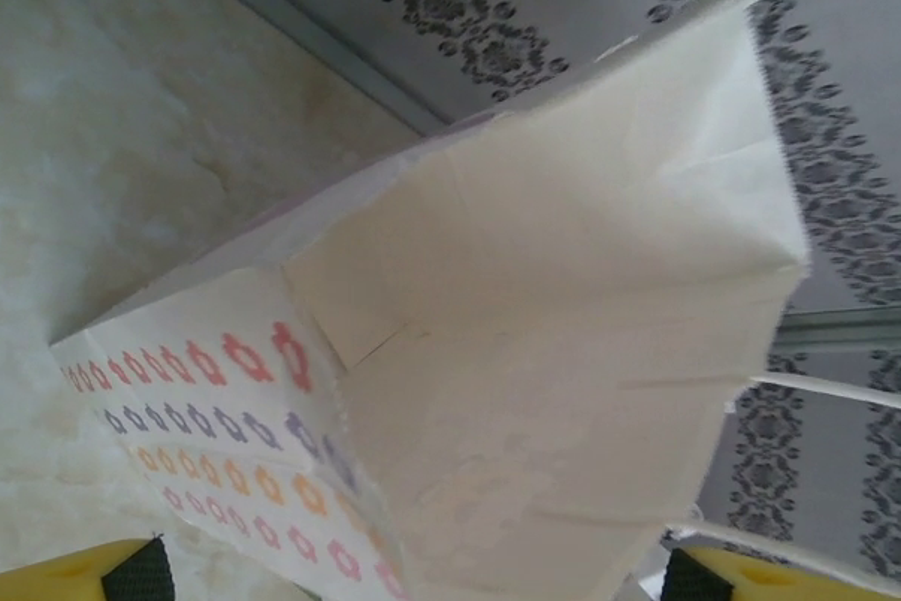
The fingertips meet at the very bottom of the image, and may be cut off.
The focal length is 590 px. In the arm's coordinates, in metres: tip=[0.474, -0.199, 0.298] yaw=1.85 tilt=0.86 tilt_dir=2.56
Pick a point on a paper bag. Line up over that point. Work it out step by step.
Paper bag: at (543, 368)
Spot straight below the gripper: (63, 446)
Error right in the image ≈ 0.166 m
Error up in the image ≈ 0.041 m
Image right, in the arm's axes = (cos(yaw), sin(yaw)) = (cos(1.85), sin(1.85)) = (-0.276, 0.961)
Image up, in the arm's axes = (-sin(yaw), cos(yaw)) = (-0.961, -0.276)
Move = error right × image right + error up × image up = 0.166 × (-0.276, 0.961) + 0.041 × (-0.961, -0.276) = (-0.085, 0.148) m
Target = tip + move = (0.474, -0.199) + (-0.085, 0.148) = (0.389, -0.051) m
Length of the move = √((-0.085)² + 0.148²) = 0.171 m
Lined up already (within 0.02 m)? 0.171 ≥ 0.02, so no
